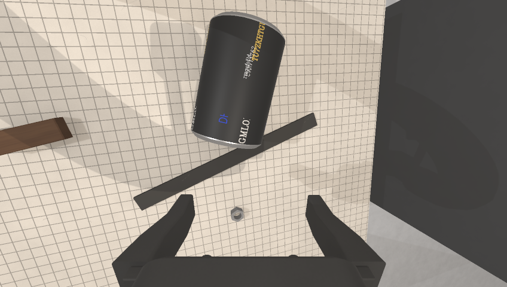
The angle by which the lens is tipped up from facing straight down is 20 degrees.
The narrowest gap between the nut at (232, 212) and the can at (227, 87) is 9.7 centimetres.
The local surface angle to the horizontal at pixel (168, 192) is 0 degrees.
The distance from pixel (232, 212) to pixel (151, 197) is 10.2 centimetres.
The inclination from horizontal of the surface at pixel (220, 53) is 40 degrees.
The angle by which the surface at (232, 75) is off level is 17 degrees.
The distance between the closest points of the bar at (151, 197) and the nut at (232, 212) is 5.7 centimetres.
